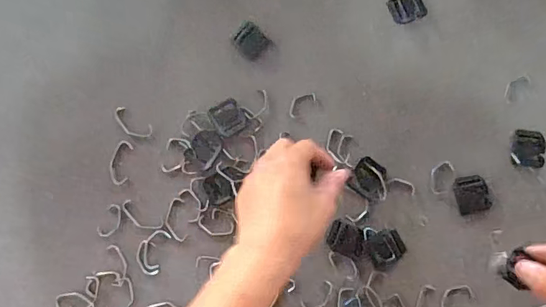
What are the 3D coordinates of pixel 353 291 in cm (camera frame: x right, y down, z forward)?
(7.5, 12.8, 41.3)

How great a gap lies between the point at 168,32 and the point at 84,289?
0.265m

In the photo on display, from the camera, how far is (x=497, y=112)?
1.411ft

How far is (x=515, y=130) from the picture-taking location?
16.76 inches

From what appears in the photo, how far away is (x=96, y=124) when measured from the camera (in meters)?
0.444

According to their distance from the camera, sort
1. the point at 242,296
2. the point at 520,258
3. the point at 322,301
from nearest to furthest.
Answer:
the point at 242,296
the point at 520,258
the point at 322,301

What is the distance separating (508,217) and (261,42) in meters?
0.289

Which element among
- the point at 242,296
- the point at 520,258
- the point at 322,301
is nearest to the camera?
the point at 242,296

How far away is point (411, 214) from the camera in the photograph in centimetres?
42.1

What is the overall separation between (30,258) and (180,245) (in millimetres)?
149

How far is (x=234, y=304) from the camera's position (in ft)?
0.900

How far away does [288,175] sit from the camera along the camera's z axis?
0.336 m

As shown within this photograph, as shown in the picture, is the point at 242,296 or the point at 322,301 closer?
the point at 242,296

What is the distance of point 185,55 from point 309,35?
0.127 meters

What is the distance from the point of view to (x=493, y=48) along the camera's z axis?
0.438 m

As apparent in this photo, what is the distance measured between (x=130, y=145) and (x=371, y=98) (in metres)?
0.242

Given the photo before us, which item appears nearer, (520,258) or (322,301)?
(520,258)

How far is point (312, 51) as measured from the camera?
1.464 ft

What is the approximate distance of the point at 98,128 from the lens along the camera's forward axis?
443mm

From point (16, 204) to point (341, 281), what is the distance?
32.8cm

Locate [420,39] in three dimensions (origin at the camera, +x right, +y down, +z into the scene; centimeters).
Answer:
(14.8, -11.4, 44.6)

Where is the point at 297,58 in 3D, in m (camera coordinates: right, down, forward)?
(0.025, -0.095, 0.445)

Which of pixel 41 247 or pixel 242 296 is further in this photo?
pixel 41 247
